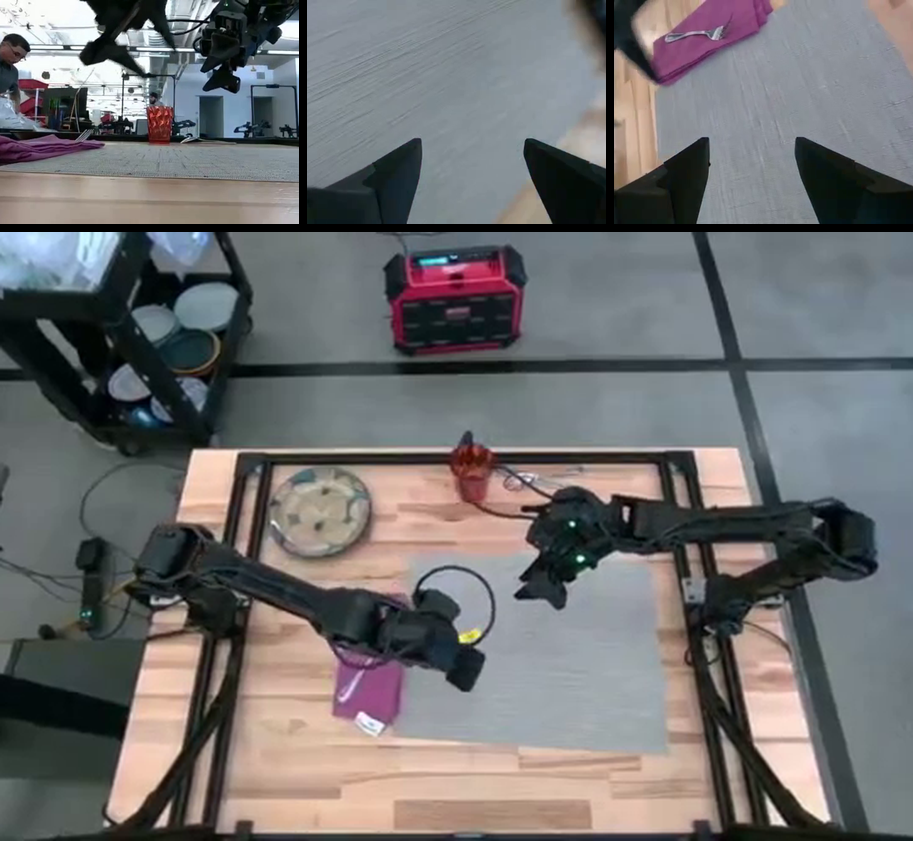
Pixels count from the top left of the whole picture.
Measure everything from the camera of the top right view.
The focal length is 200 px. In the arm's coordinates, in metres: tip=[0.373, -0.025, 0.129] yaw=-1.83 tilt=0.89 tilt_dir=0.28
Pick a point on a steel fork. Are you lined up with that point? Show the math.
Steel fork: at (696, 34)
Going straight down, the gripper lands at: (811, 167)
Gap right in the image ≈ -0.165 m
Gap up in the image ≈ 0.240 m
Image right, in the arm's axes = (cos(yaw), sin(yaw)) = (cos(-1.83), sin(-1.83)) = (-0.256, -0.967)
Image up, in the arm's axes = (-sin(yaw), cos(yaw)) = (0.967, -0.256)
Move = gap right * image right + gap up * image up = -0.165 * (-0.256, -0.967) + 0.240 * (0.967, -0.256) = (0.274, 0.098) m
New position = tip + move = (0.373, -0.025) + (0.274, 0.098) = (0.647, 0.073) m
Distance to move = sqrt(0.274^2 + 0.098^2) = 0.291 m
Lined up (within 0.02 m)? 0.291 >= 0.02, so no
